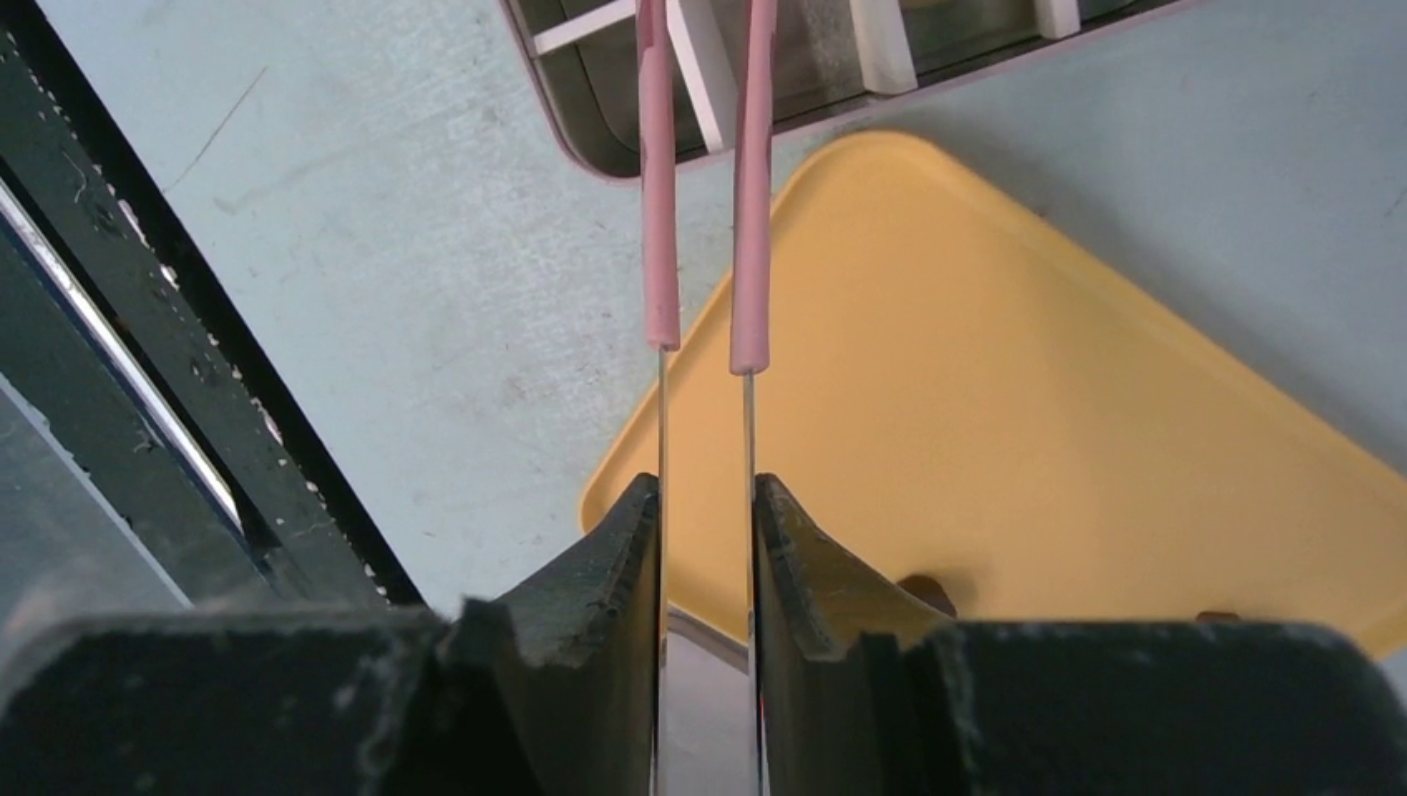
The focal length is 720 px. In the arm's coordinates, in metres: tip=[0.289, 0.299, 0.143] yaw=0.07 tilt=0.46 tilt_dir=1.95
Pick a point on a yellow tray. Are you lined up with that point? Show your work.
Yellow tray: at (1027, 443)
Going straight down, the gripper lands at: (763, 293)
Gap right in the image ≈ 0.105 m
Gap up in the image ≈ -0.058 m
Image right, in the arm's axes = (cos(yaw), sin(yaw)) = (cos(0.07), sin(0.07)) = (0.998, 0.070)
Image up, in the arm's axes = (-sin(yaw), cos(yaw)) = (-0.070, 0.998)
Move = gap right × image right + gap up × image up = 0.105 × (0.998, 0.070) + (-0.058) × (-0.070, 0.998) = (0.109, -0.051) m
New position = tip + move = (0.289, 0.299) + (0.109, -0.051) = (0.398, 0.248) m
Distance to move = √(0.109² + (-0.051)²) = 0.120 m
Lined up (within 0.02 m)? 0.120 ≥ 0.02, so no
